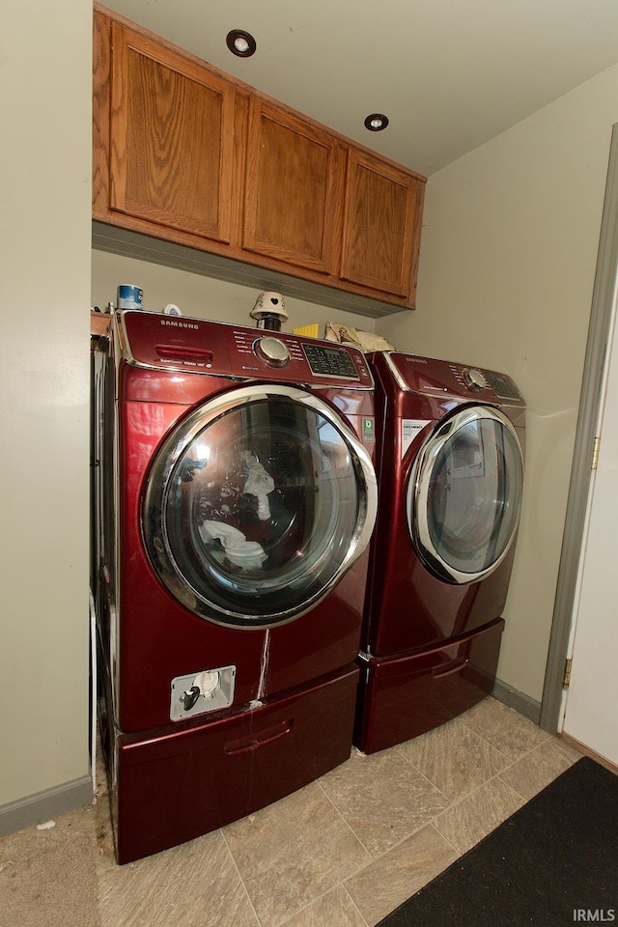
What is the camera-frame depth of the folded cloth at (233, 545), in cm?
109.9
